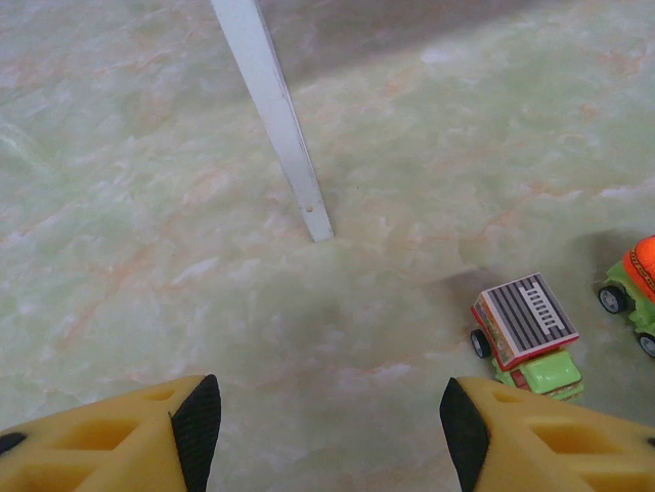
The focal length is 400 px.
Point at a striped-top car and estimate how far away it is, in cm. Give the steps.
Pixel: (526, 328)
Edges: (495, 365), (568, 319)
Size in the image = √((568 - 495)² + (365 - 319)²) = 86 px
Actual size ≈ 3.6 cm
Distance = focal length × actual size / size in the image = 400 × 3.6 / 86 = 16.7 cm
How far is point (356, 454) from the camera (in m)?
0.176
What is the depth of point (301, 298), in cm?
21.4
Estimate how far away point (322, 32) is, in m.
0.317
